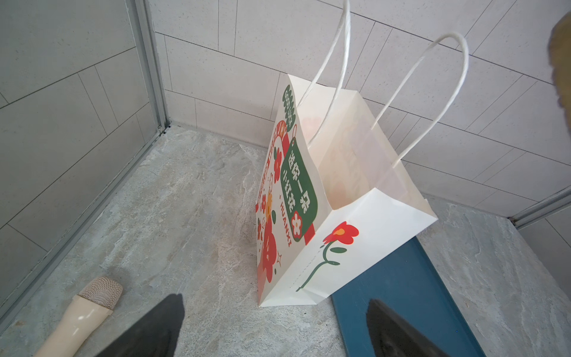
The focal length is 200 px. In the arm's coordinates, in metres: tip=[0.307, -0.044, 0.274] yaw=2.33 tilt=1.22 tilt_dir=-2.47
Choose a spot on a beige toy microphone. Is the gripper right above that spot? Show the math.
Beige toy microphone: at (83, 315)
Going straight down, the gripper lands: below the image
Gap right in the image ~ -0.200 m
Gap up in the image ~ 0.042 m
Image right, in the arm's axes = (cos(yaw), sin(yaw)) = (cos(2.33), sin(2.33)) = (-0.688, 0.725)
Image up, in the arm's axes = (-sin(yaw), cos(yaw)) = (-0.725, -0.688)
Move = gap right * image right + gap up * image up = -0.200 * (-0.688, 0.725) + 0.042 * (-0.725, -0.688) = (0.107, -0.174) m
Target = tip + move = (0.307, -0.044) + (0.107, -0.174) = (0.414, -0.218) m
Distance to move = sqrt(0.107**2 + (-0.174)**2) = 0.204 m
Lined up (within 0.02 m)? 0.204 >= 0.02, so no
